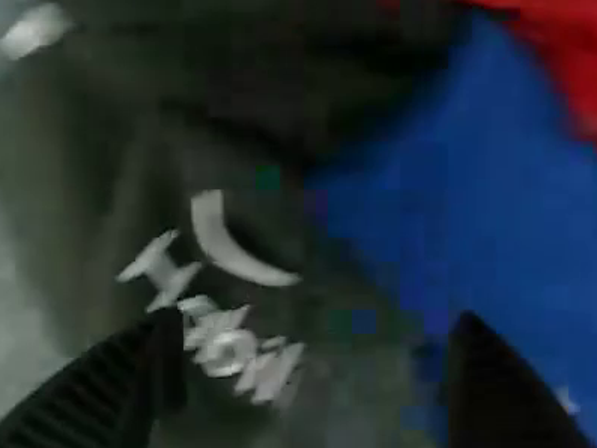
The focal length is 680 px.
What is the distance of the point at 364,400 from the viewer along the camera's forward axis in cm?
23.0

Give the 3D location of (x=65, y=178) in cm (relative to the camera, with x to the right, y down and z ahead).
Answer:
(-7.1, -1.4, 20.2)

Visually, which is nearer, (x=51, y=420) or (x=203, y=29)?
(x=51, y=420)

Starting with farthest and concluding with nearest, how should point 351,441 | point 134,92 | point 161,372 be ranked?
point 351,441 → point 134,92 → point 161,372

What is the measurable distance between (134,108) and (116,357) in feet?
0.333

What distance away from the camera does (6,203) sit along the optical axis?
0.210 metres

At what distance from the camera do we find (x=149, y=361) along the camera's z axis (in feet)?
0.380

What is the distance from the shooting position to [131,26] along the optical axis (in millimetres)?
202

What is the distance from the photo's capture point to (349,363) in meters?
0.227

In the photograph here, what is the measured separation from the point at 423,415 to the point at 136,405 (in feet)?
0.474

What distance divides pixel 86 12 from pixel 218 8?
0.041 meters

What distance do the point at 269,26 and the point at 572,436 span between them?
14.4 centimetres

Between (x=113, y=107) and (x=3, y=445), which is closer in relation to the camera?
(x=3, y=445)

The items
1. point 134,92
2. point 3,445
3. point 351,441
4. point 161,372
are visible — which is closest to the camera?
point 3,445

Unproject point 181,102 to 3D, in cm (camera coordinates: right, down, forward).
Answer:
(-3.4, -3.5, 19.4)

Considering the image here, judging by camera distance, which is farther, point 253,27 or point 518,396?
point 253,27

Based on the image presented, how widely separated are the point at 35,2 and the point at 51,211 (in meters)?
0.067

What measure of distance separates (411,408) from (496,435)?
0.451 feet

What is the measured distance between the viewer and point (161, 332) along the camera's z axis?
4.81 inches

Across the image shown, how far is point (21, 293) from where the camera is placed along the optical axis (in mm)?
218

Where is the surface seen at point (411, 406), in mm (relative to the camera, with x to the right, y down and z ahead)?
(37, 60, 230)

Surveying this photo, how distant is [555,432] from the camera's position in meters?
0.098

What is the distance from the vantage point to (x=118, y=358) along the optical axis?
113 millimetres
